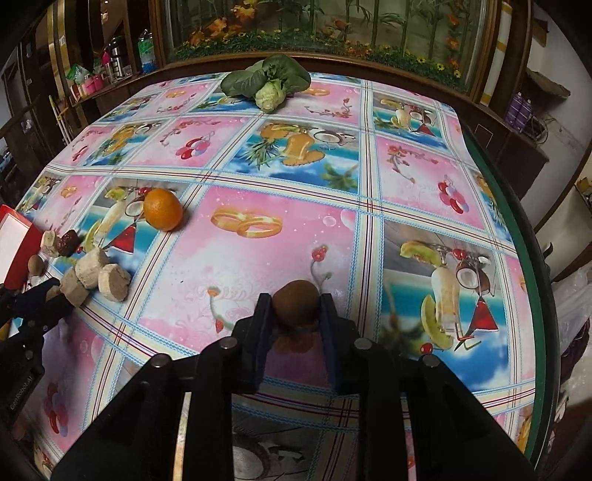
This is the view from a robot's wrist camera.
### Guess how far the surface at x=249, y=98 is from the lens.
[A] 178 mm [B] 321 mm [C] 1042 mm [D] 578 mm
[B]

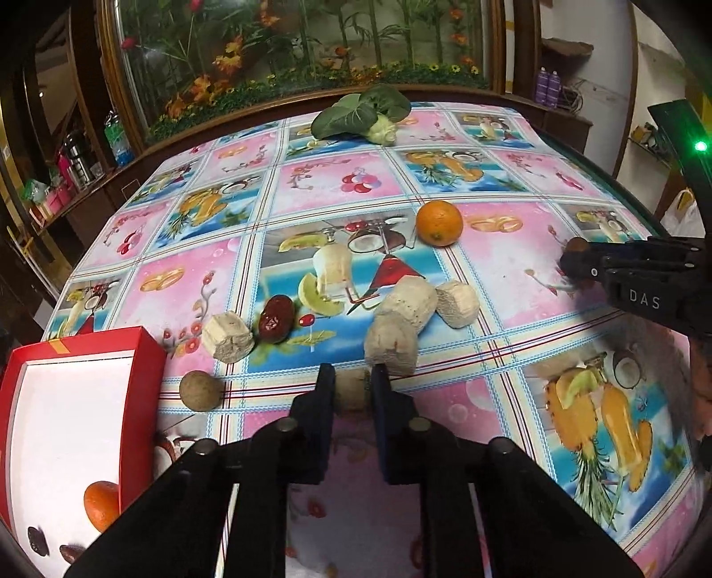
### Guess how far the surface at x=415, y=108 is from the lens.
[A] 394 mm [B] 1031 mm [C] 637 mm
[A]

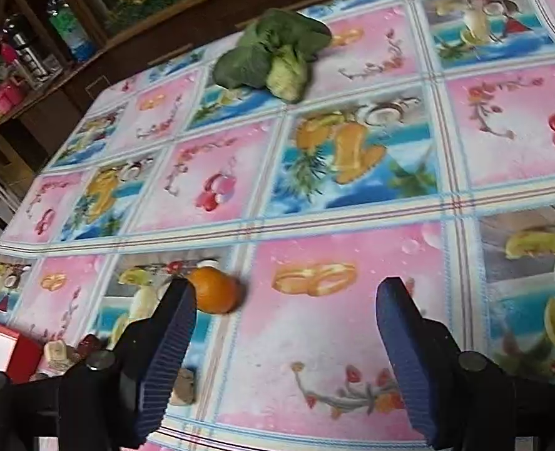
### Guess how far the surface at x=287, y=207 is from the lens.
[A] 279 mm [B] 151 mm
[A]

